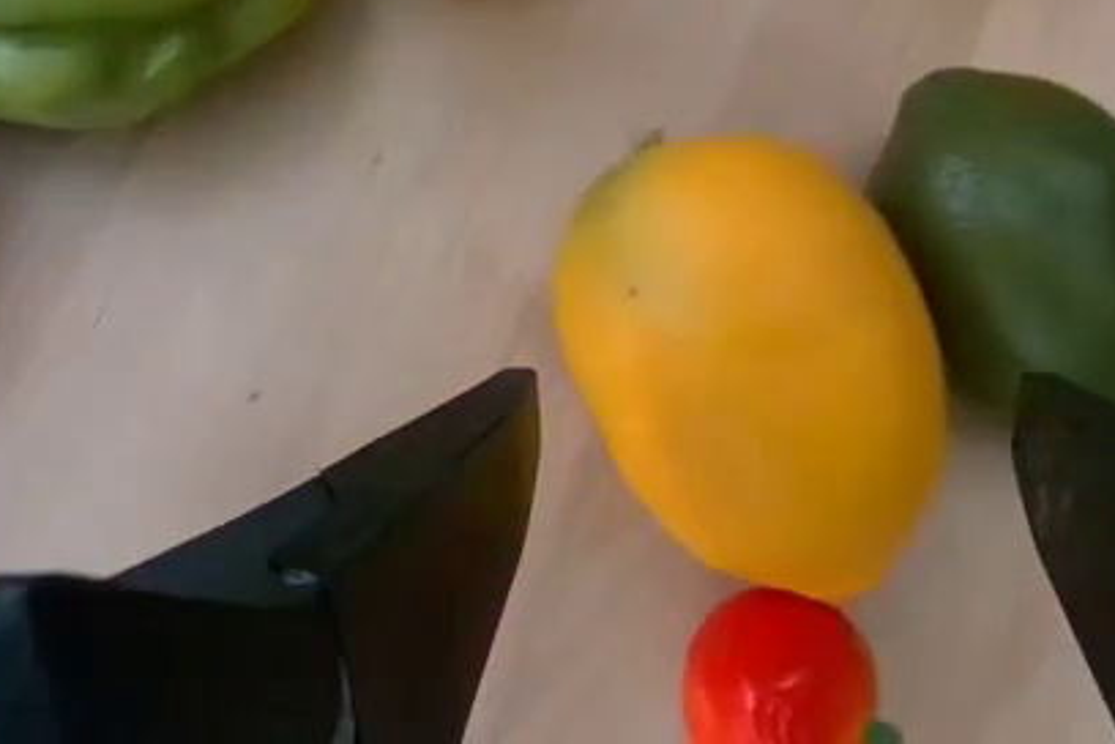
the orange-yellow mango-like fruit at (750,362) breadth - 2.0 in
the orange-yellow mango-like fruit at (750,362) len - 3.0 in
the tiny red tomato at (777,668) range from camera - 5.5 in
the green avocado at (1045,266) / the tiny red tomato at (777,668) distance - 3.0 in
